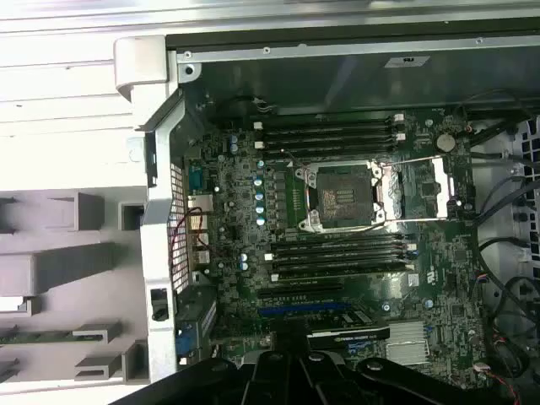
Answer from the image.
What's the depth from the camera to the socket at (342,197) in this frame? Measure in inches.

approximately 14.1 in

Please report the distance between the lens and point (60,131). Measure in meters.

approximately 0.374 m

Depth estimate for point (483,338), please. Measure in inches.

approximately 14.0 in

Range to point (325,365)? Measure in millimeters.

approximately 111 mm

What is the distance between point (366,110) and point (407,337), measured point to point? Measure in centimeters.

approximately 24.5 cm

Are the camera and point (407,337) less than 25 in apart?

yes

